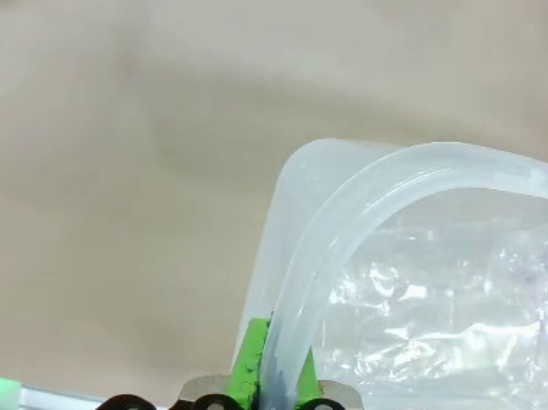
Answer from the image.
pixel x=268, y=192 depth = 37 cm
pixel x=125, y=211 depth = 35 cm
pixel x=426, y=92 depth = 38 cm
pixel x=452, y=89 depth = 38 cm
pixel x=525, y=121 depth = 41 cm
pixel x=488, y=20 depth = 37 cm
